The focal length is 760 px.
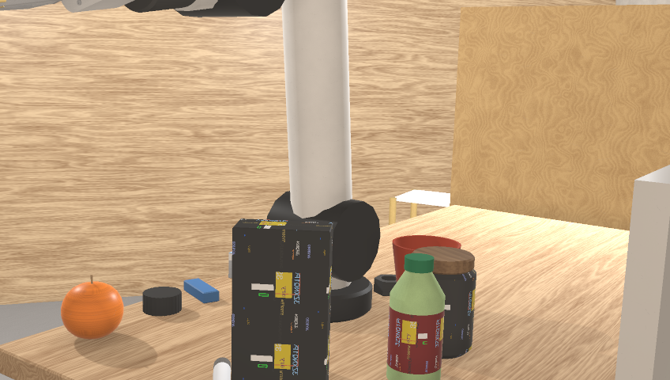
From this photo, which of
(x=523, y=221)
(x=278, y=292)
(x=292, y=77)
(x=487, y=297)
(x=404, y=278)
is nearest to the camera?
(x=278, y=292)

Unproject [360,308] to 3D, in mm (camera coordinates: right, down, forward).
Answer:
(33, 151, 974)

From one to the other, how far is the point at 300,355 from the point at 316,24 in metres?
0.400

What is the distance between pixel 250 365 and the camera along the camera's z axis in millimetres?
703

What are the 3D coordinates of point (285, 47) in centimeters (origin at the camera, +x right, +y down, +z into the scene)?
(-6.0, -17.3, 93.0)

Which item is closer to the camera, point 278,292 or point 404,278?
point 278,292

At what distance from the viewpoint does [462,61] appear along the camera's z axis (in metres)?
1.708

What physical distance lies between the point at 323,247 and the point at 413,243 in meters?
0.383

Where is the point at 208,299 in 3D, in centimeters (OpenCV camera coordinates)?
(-16.9, 14.6, 101.9)

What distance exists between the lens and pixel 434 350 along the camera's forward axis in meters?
0.775

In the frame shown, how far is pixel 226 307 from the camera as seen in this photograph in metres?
1.005

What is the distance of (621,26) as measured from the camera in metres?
1.503

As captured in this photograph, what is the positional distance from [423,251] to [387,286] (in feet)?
0.686

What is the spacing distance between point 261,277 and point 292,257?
0.034 m

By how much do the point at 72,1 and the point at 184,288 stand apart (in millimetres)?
471

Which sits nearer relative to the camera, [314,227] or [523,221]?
[314,227]

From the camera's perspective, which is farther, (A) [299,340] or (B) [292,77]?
(B) [292,77]

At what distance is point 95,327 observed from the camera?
856mm

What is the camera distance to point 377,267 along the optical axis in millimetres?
1215

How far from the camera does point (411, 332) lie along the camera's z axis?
0.767m

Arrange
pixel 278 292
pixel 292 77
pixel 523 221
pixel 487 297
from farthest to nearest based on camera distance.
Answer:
pixel 523 221, pixel 487 297, pixel 292 77, pixel 278 292

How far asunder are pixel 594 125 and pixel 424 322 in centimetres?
94.3

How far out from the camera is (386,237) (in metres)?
1.426
